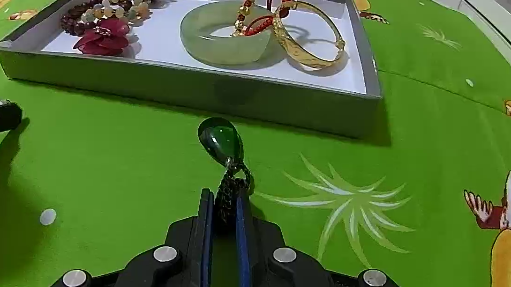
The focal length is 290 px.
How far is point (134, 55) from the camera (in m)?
0.217
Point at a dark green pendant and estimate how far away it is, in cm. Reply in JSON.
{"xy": [219, 137], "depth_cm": 15.1}
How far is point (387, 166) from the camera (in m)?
0.145
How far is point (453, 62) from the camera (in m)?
0.230
